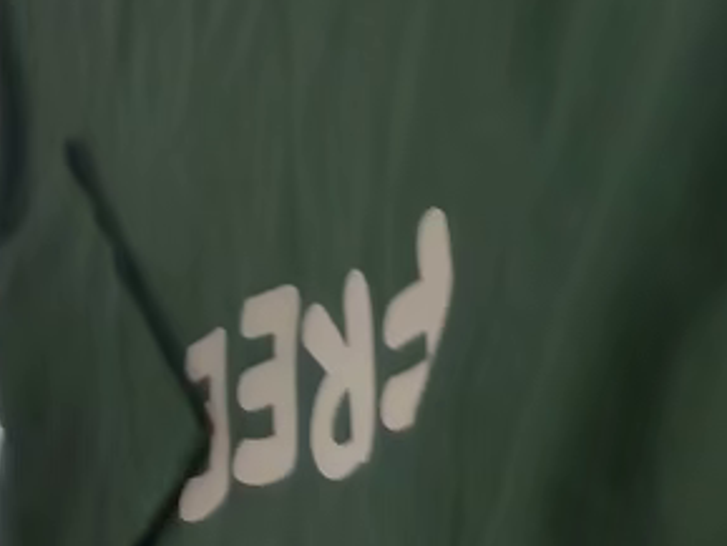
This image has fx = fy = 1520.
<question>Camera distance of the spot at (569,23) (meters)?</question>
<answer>0.309</answer>
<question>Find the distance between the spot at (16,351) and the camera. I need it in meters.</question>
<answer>0.589</answer>
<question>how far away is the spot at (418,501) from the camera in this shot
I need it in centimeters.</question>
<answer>33.8</answer>
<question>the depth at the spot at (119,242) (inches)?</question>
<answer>21.0</answer>
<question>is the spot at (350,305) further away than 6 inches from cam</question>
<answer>Yes.</answer>
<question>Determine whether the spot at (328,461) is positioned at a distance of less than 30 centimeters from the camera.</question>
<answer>No.</answer>
